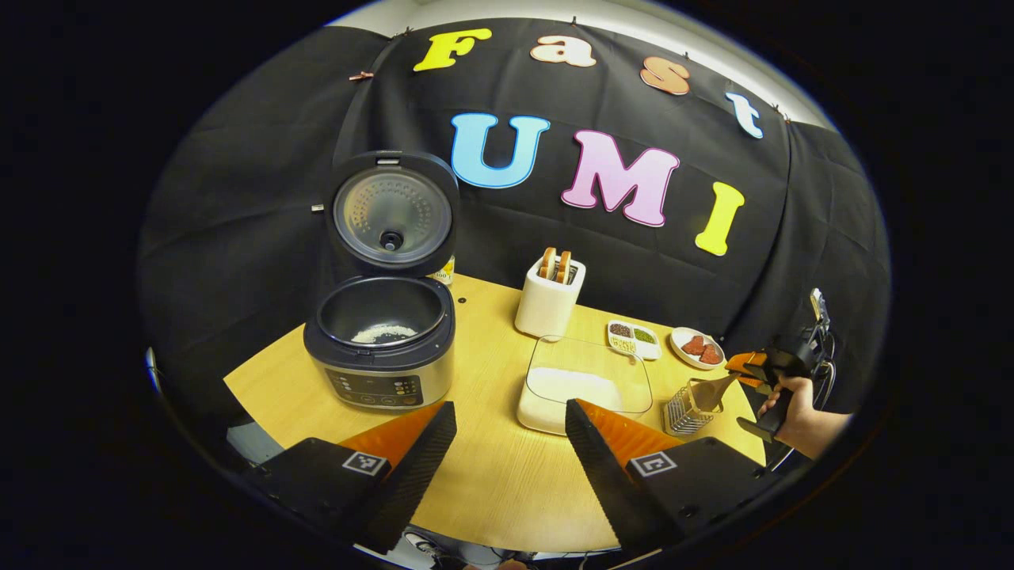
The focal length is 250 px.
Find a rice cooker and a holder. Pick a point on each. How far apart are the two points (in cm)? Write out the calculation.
Rice cooker: at (378, 333), depth ≈ 42.5 cm
Holder: at (547, 295), depth ≈ 51.7 cm
Difference across the image ≈ 33.5 cm
Depth difference = 51.7 - 42.5 = 9.2 cm
Total distance = √(difference across the image² + depth difference²) = √(33.5² + 9.2²) = 34.7 cm
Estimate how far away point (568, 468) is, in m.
0.282
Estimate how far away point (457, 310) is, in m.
0.637
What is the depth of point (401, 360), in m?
0.271
